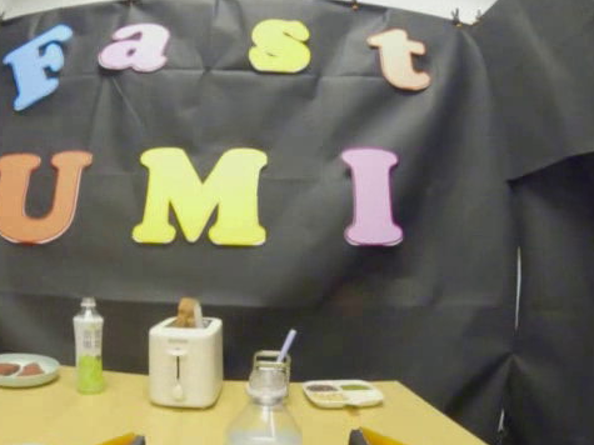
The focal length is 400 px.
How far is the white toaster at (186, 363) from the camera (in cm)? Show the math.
True span ≈ 13.3 cm
Edge pixels: (149, 363), (221, 363)
Span in the image = 221 - 149 = 72 px
Depth = focal length * true span / span in the image = 400 * 13.3 / 72 = 73.9 cm
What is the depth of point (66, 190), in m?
1.01
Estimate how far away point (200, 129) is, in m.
1.04
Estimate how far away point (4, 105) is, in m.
1.01
